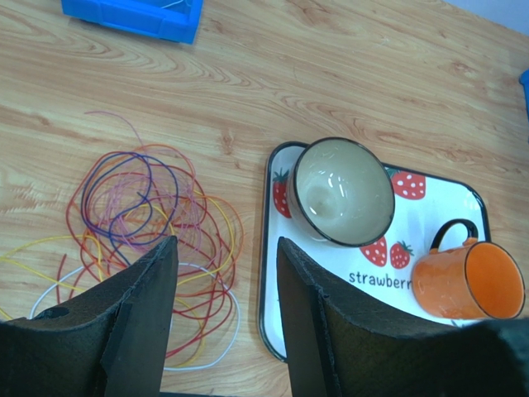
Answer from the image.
What's the distance between the gripper's fingertips and the orange mug? Give it in centimetres. No need to be exact. Reply in plain English. Straight-line range from the fingertips to the orange mug: 43 centimeters.
In this picture, the beige bowl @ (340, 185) is left of the gripper or right? Reply in plain English. To center on the beige bowl, the arm must translate right.
Given the gripper's current pointing direction, how far ahead of the fingertips is the beige bowl? Give it in centimetres. No need to be exact. Reply in plain English. The beige bowl lies ahead of the gripper tips, along the gripper axis, by 22 centimeters.
